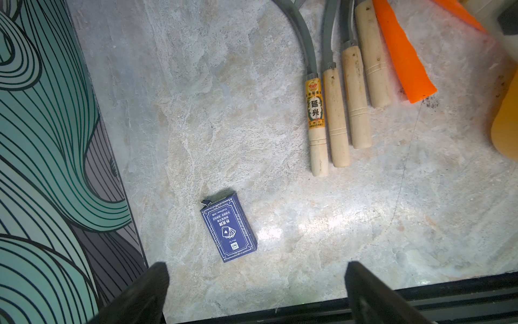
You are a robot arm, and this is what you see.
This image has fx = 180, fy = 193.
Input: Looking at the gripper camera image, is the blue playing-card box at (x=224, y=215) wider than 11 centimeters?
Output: no
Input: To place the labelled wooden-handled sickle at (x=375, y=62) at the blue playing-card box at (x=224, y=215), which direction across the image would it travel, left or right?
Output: left
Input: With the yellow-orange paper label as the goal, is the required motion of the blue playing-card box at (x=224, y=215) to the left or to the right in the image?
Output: right
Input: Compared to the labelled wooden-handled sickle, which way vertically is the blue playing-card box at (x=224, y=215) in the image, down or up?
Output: down
